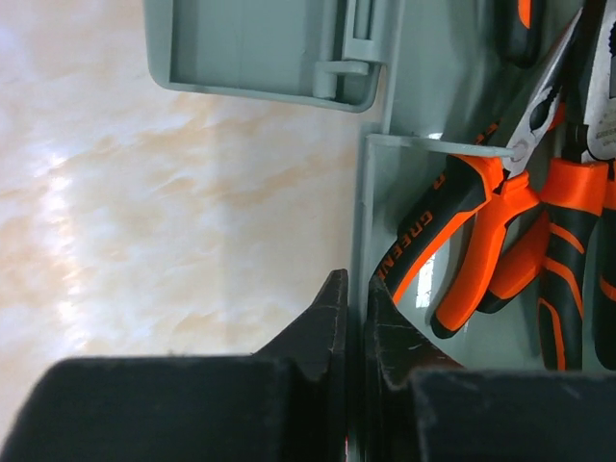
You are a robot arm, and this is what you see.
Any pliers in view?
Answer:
yes
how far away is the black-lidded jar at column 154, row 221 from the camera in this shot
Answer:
not in this picture
